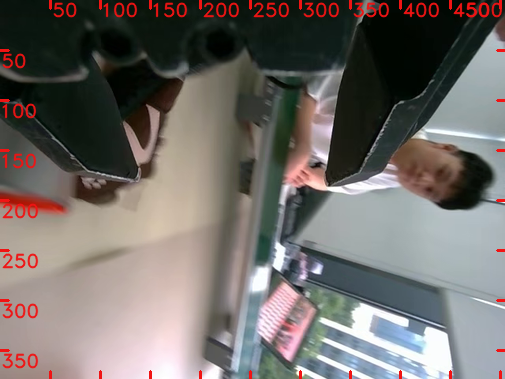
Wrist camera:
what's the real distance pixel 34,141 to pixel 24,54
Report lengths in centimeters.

The distance from pixel 34,141 to pixel 24,54 is 2.6cm.

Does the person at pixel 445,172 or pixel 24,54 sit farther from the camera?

Comparing the person at pixel 445,172 with pixel 24,54, the object at greater depth is the person at pixel 445,172.

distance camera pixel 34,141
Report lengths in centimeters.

In this image, the depth of pixel 34,141 is roughly 6.8cm.

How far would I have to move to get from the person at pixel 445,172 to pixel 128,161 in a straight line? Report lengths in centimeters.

From the person at pixel 445,172 to pixel 128,161 it is 94.4cm.

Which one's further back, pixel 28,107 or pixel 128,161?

Seen from the camera, of pixel 28,107 and pixel 128,161 the further one is pixel 128,161.

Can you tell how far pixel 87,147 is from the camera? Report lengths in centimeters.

Measured from the camera, pixel 87,147 is 7.6cm away.

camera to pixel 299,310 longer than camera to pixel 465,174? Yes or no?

yes

